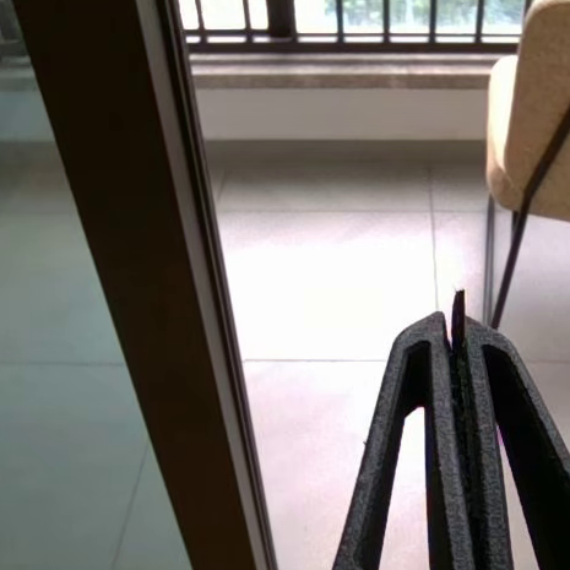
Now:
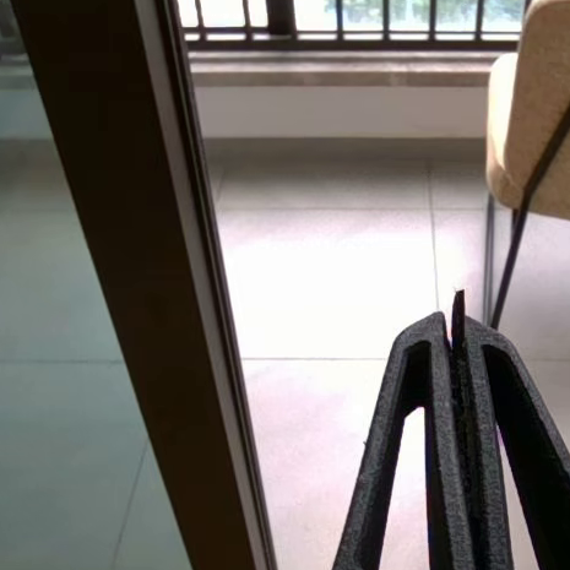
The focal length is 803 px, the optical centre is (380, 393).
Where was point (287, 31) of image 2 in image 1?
[288, 33]
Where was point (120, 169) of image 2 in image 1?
[121, 171]
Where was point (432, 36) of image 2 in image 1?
[432, 38]
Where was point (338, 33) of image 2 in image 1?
[339, 36]
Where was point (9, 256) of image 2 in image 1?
[10, 258]
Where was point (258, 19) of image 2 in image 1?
[258, 21]
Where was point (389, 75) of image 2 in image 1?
[389, 77]
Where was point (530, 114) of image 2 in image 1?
[530, 116]
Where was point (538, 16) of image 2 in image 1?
[538, 18]
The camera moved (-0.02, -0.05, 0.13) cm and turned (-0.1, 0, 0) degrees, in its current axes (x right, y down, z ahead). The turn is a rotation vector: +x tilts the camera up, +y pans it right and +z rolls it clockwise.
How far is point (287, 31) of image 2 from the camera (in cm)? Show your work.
In image 1: (288, 33)
Lens distortion: small
Without the rotation = (288, 33) rotated by (0.1, 0, 0) degrees = (288, 31)
Shift in x = 288 - 287 = 1 px, too small to triangulate
Depth ~ 219.7 cm
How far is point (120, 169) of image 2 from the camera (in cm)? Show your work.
In image 1: (121, 171)
Lens distortion: small
Without the rotation = (121, 171) rotated by (0.1, 0, 0) degrees = (121, 169)
Shift in x = 121 - 120 = 1 px, too small to triangulate
Depth ~ 52.4 cm
